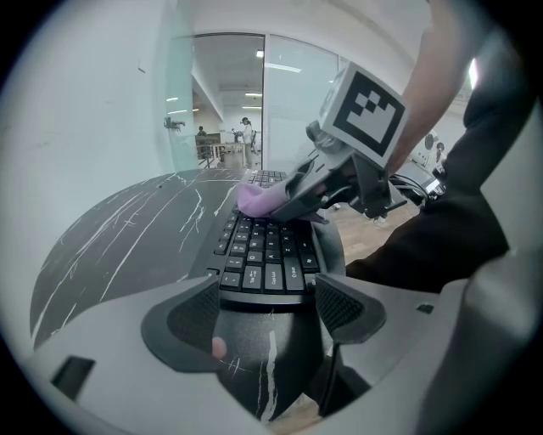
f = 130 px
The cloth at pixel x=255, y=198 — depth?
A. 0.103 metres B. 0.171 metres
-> B.
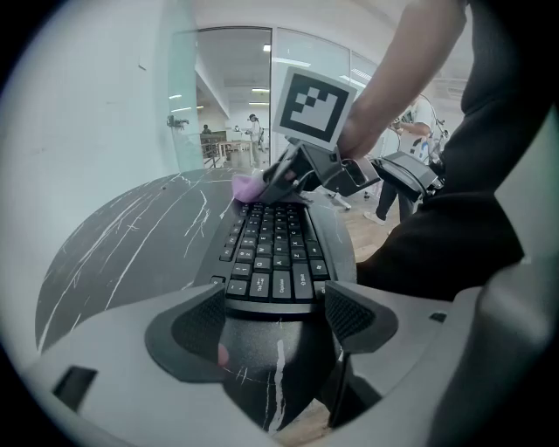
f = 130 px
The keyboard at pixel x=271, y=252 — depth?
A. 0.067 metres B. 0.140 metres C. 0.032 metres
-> B.
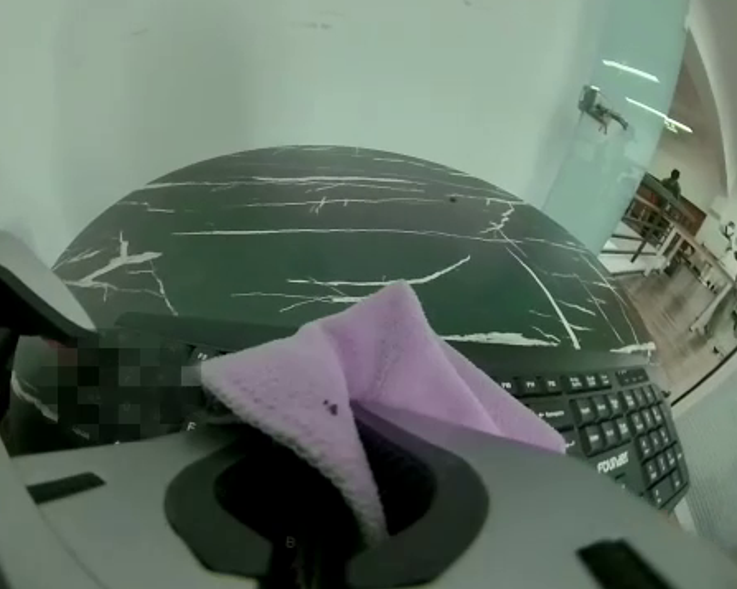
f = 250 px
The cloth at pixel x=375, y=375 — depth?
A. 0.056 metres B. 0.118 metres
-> B.
